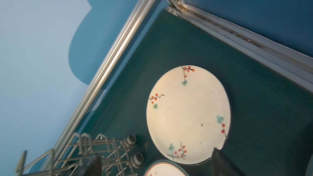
Q: Approach-axis distance from fingertips to the cream blossom plate at x=187, y=115, please. Answer in a sentence.
A: That'd be 157 mm.
Q: Should the jaws be shifted right to match up with the cream blossom plate at x=187, y=115?
A: yep
